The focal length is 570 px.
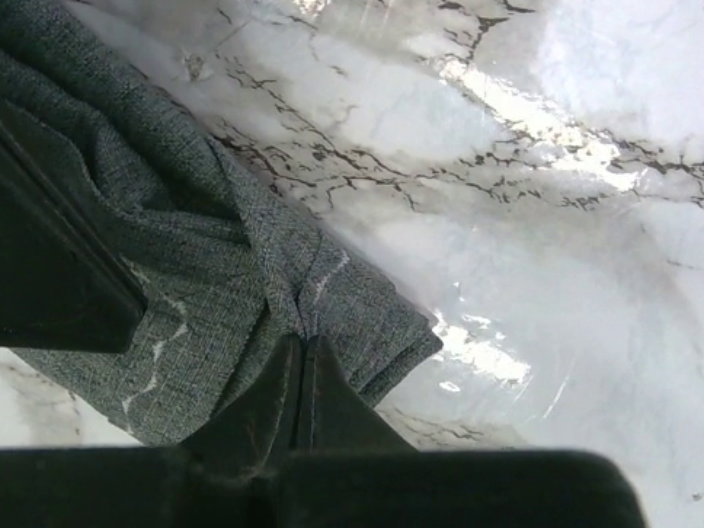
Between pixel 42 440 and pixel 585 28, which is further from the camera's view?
pixel 42 440

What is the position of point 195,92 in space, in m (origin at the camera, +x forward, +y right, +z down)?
(0.158, -0.044, -0.048)

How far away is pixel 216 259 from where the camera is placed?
14.9 centimetres

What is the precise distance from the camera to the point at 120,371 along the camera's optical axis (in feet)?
0.508

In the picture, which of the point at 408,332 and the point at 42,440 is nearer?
the point at 408,332

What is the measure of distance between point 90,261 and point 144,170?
48 millimetres

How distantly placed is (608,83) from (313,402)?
118 mm

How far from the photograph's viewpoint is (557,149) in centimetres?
16.0

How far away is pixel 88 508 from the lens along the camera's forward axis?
31 mm

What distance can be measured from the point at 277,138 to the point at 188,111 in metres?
0.026

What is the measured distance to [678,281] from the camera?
0.170 metres

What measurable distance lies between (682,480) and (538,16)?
15.4cm

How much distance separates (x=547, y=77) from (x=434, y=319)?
7.5cm

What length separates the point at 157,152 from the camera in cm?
14.9

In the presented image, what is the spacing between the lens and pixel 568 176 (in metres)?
0.162

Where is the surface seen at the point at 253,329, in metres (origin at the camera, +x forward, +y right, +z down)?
(0.154, -0.027, 0.018)

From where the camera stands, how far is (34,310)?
0.356 feet

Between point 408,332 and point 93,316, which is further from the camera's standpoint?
point 408,332

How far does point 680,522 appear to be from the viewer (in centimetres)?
19.5

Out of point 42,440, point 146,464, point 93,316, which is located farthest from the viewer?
point 42,440

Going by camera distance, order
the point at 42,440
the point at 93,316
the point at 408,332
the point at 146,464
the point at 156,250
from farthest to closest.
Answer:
1. the point at 42,440
2. the point at 408,332
3. the point at 156,250
4. the point at 93,316
5. the point at 146,464

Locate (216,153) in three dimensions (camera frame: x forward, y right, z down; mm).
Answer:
(153, -37, -30)

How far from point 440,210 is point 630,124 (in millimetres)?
56
